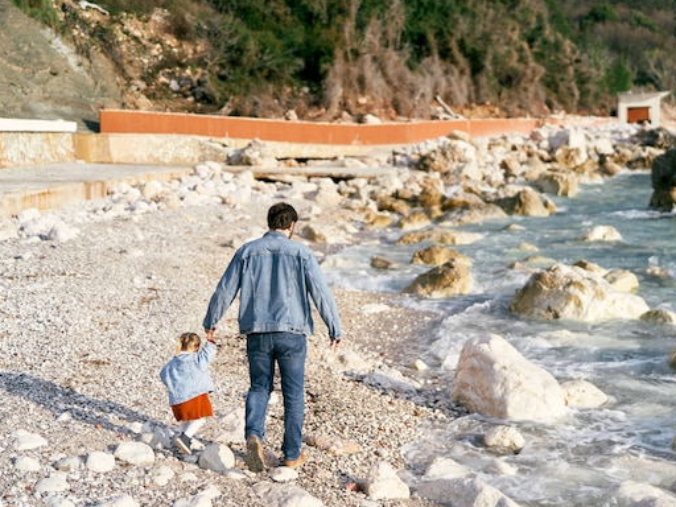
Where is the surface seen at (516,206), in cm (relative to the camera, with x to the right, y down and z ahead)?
(376, -99, 1842)

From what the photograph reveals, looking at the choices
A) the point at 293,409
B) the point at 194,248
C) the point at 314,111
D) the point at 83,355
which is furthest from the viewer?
the point at 314,111

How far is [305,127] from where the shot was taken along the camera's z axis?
87.5 feet

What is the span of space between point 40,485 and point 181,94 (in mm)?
28744

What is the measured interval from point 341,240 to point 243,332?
405 inches

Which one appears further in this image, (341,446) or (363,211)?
(363,211)

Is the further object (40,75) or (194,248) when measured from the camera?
(40,75)

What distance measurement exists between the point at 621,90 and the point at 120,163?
45.5 metres

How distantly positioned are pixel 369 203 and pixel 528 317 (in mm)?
9974

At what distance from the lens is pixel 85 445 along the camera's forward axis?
16.5ft

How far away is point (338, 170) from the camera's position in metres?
22.5

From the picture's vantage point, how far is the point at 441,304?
10.5 meters

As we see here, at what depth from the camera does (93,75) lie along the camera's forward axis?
1131 inches

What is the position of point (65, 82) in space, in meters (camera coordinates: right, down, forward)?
(-8.23, -5.16, 26.76)

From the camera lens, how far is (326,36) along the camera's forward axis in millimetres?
36053

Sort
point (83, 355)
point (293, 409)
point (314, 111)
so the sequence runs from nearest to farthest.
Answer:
point (293, 409)
point (83, 355)
point (314, 111)

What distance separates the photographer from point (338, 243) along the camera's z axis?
15.0 m

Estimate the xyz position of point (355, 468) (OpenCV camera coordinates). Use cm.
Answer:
(11, 129, 530)

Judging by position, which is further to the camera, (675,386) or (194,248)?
(194,248)

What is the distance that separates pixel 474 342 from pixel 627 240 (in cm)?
948

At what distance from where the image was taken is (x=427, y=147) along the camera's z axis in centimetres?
2682

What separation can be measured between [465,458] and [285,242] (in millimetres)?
1867

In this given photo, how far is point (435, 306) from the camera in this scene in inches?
409
